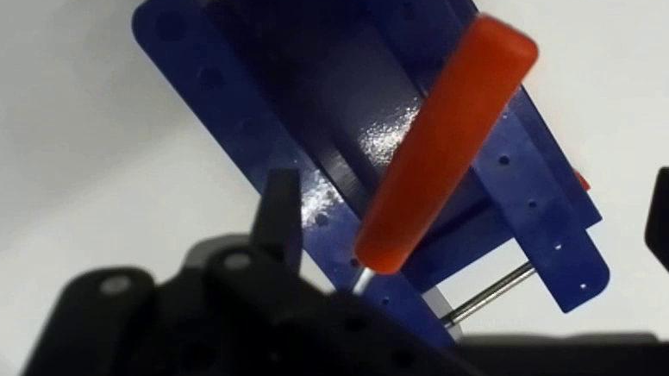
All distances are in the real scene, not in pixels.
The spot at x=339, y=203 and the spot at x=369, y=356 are 0.166 m apart.
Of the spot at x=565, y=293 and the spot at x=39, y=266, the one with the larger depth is the spot at x=39, y=266.
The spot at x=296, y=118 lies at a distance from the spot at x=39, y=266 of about 0.155 m.
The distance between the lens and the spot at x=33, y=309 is 0.326 m.
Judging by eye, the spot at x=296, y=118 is 0.263 m from the camera.
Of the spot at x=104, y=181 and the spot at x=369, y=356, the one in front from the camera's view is the spot at x=369, y=356.
